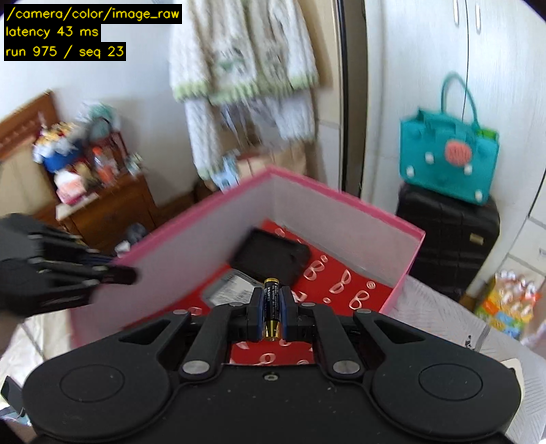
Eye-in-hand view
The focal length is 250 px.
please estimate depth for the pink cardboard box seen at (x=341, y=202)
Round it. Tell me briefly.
I'd estimate 26 centimeters.
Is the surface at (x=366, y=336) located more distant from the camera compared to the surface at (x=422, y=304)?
No
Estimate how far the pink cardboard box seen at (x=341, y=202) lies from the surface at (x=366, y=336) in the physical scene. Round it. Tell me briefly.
That's roughly 21 centimeters.
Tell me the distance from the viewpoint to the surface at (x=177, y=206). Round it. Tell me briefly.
Somewhere near 162 centimeters.
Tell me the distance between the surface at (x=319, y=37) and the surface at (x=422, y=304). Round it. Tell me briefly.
roughly 107 centimeters
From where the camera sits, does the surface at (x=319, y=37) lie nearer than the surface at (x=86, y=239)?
Yes
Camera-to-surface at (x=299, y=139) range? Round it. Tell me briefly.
Looks like 114 centimeters.
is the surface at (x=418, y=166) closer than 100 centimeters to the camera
Yes
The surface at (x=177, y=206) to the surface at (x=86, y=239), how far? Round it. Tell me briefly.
approx 75 centimeters
